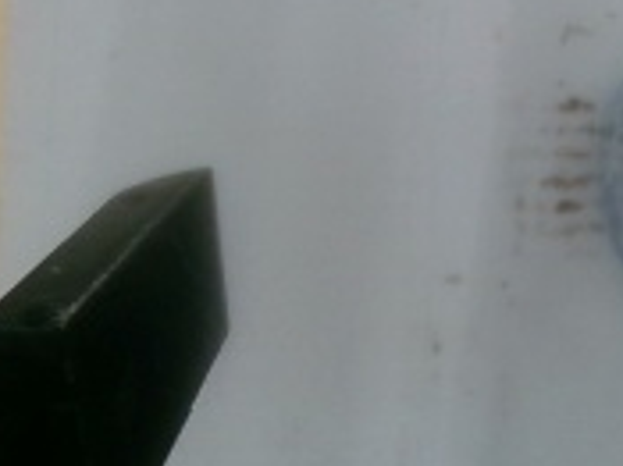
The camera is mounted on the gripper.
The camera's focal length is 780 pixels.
Need depth of the spot at pixel <268, 225> from the camera.
[A] 36.0 centimetres
[B] 72.1 centimetres
A
From the camera, how far is the spot at pixel <389, 421>?
[A] 35.2 centimetres
[B] 71.0 centimetres
[C] 143.2 centimetres
[D] 288.6 centimetres
A
the camera and the spot at pixel <218, 428> less than 20 centimetres apart?
[A] No
[B] Yes
A
Tell me the distance from the viewpoint to the spot at pixel <197, 26>.
[A] 36.3 centimetres
[B] 70.4 centimetres
A
From the camera, how far is the spot at pixel <464, 250>?
[A] 34.3 centimetres
[B] 24.0 centimetres
A
